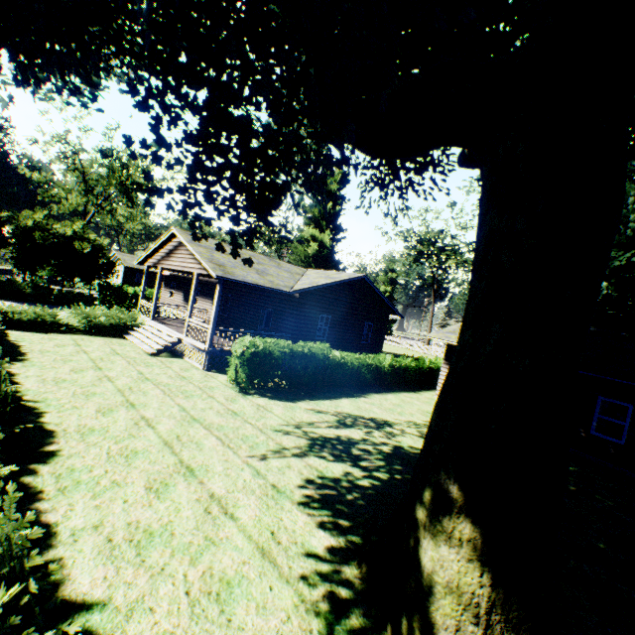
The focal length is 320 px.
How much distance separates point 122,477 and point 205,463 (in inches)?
65.0

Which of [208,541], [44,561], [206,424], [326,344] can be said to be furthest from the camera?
[326,344]

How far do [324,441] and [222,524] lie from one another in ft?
15.3

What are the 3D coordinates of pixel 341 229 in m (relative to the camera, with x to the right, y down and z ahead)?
(2.78, -10.04, 36.31)

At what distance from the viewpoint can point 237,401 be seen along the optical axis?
11.7 m

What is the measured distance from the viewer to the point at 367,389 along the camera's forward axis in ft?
58.5

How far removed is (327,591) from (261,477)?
2.93 meters

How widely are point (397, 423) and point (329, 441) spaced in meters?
4.22

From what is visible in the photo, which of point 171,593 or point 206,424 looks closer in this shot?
point 171,593

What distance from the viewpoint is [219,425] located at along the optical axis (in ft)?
30.9

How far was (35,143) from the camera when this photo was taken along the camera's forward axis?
112ft

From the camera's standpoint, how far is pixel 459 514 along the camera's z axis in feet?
11.9

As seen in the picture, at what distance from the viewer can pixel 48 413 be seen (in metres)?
8.10

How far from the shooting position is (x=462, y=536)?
3580 millimetres

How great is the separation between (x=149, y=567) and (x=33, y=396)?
7.26 metres

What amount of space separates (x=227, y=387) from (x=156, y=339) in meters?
6.29

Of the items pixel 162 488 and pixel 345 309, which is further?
pixel 345 309

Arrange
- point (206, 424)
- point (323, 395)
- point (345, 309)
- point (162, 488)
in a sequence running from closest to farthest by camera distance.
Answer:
point (162, 488) < point (206, 424) < point (323, 395) < point (345, 309)

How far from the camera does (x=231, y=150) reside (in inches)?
224

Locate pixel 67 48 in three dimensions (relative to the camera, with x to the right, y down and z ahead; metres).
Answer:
(-3.13, -3.38, 3.99)

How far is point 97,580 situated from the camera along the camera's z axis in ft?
13.4

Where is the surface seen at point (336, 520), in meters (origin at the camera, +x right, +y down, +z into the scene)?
(0.38, 3.96, 6.20)

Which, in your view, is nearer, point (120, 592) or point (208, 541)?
point (120, 592)
